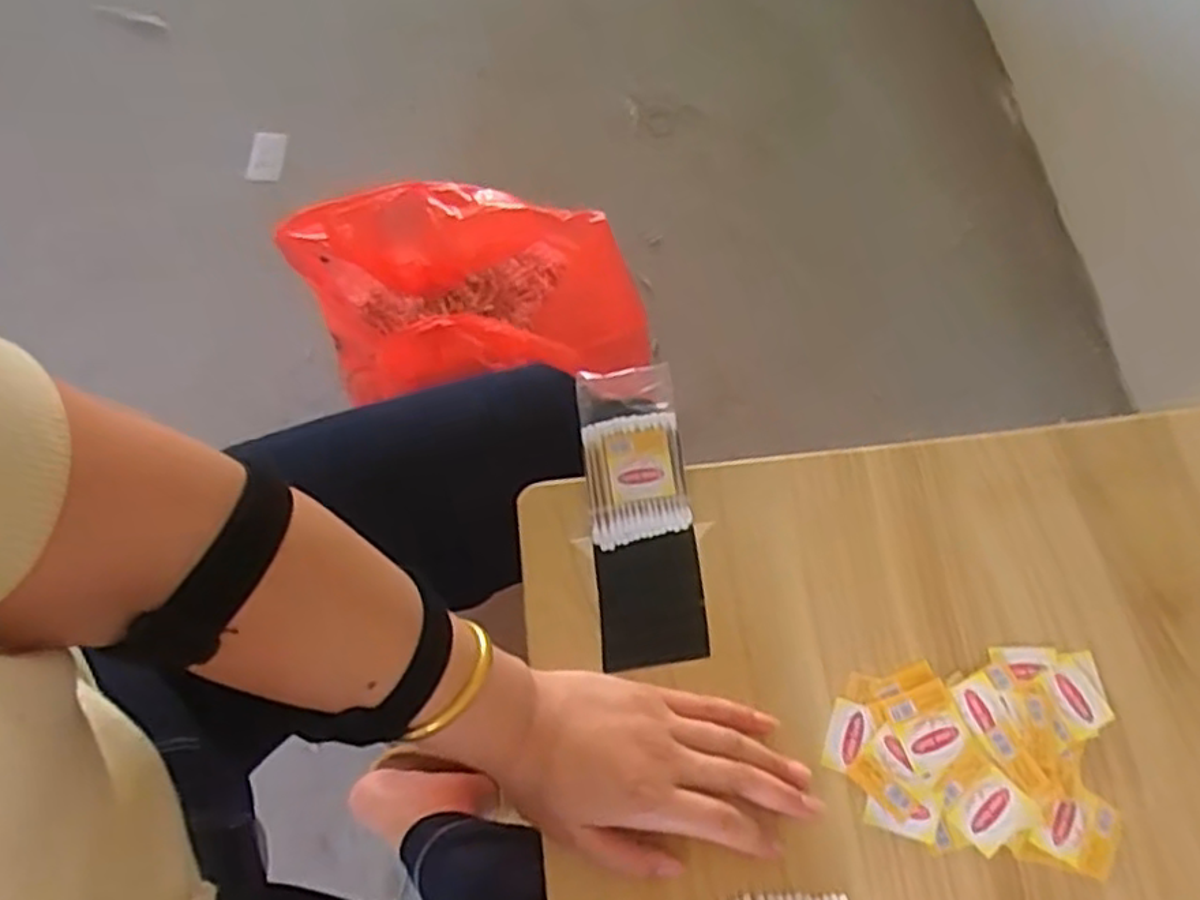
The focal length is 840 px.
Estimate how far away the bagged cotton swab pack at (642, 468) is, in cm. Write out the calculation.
Endpoints: (625, 369), (645, 539)
Actual size ≈ 10.9 cm
Size in pixels = √((645 - 625)² + (539 - 369)²) = 171 px
Depth = focal length × actual size / size in pixels = 840 × 10.9 / 171 = 53.5 cm
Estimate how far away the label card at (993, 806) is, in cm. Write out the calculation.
Endpoints: (965, 840), (1018, 788)
Actual size ≈ 4.1 cm
Size in pixels = √((1018 - 965)² + (840 - 788)²) = 74 px
Depth = focal length × actual size / size in pixels = 840 × 4.1 / 74 = 46.5 cm
